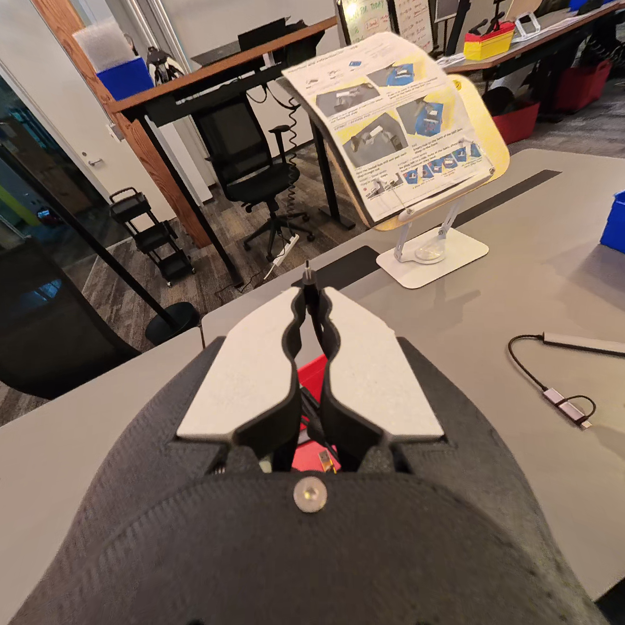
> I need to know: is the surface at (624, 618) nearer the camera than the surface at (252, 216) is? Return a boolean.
True
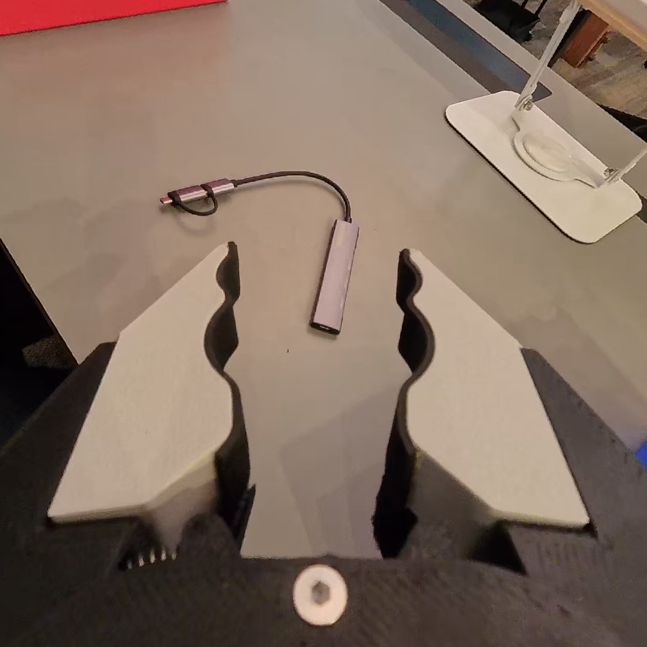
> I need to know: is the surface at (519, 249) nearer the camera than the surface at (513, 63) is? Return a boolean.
True
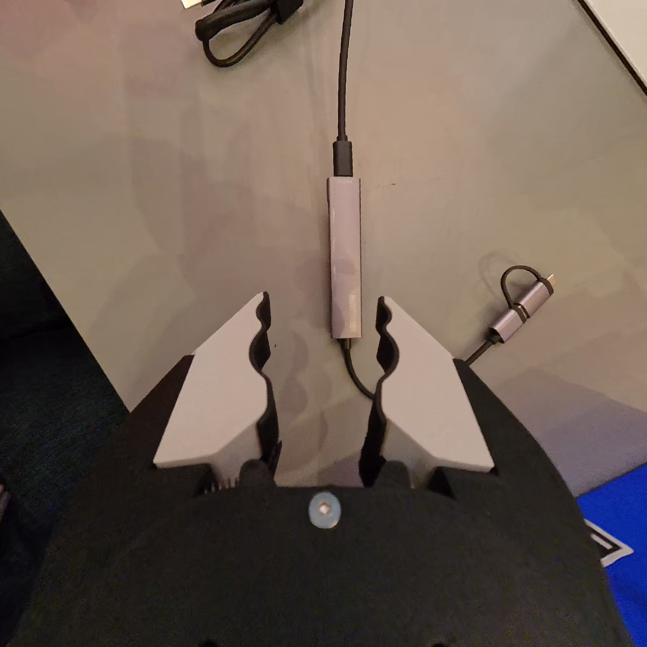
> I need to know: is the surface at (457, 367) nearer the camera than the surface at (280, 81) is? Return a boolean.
True
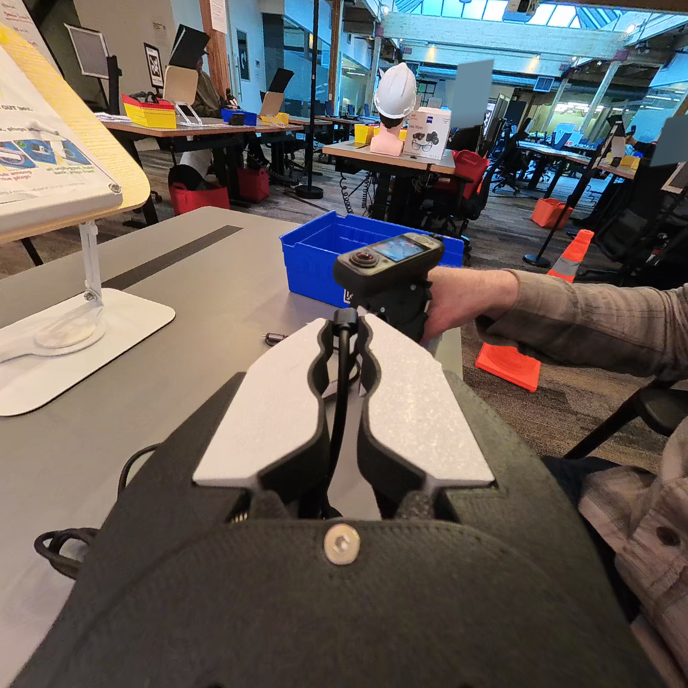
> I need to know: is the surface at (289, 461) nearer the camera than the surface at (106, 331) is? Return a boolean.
True
